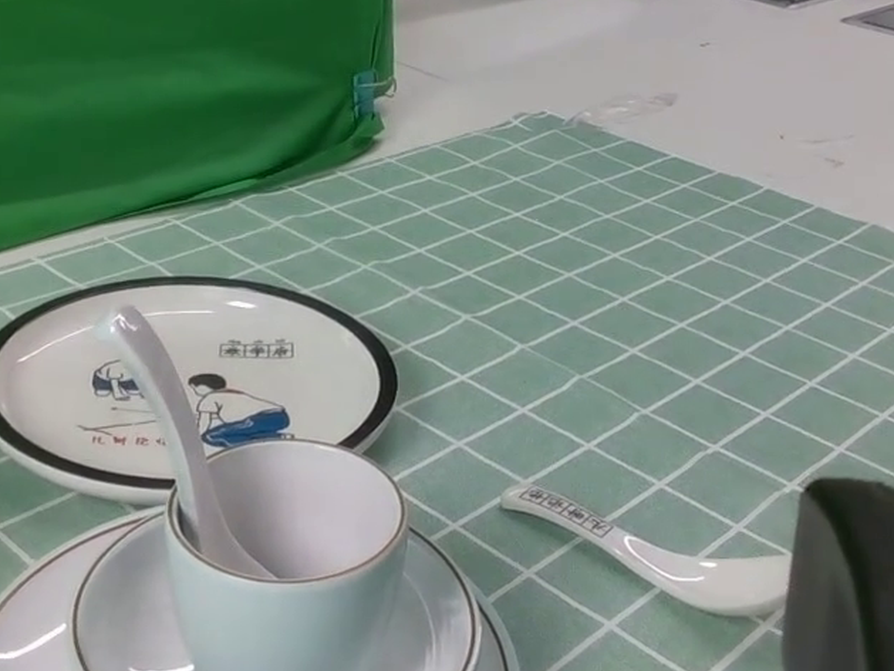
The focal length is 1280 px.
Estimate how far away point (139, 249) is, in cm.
75.7
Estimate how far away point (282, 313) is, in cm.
66.4
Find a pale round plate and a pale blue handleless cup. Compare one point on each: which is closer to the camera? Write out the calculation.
Pale round plate: at (282, 361), depth ≈ 63.8 cm
Pale blue handleless cup: at (282, 634), depth ≈ 37.1 cm
Depths: 37.1 < 63.8
Closer: pale blue handleless cup
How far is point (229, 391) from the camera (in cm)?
61.0
